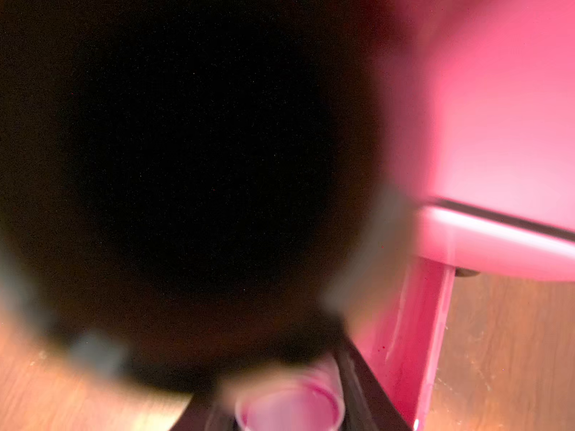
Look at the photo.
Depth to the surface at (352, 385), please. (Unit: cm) It's 6.8 centimetres away.
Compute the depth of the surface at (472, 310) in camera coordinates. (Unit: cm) About 15.6 centimetres.
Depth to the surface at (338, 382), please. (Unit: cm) I'd say 6.7 centimetres.
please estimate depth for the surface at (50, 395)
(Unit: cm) Roughly 15.5 centimetres from the viewpoint.
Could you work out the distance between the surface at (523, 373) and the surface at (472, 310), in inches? The distance is about 1.7 inches.
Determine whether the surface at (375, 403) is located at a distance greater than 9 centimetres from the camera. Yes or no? No.
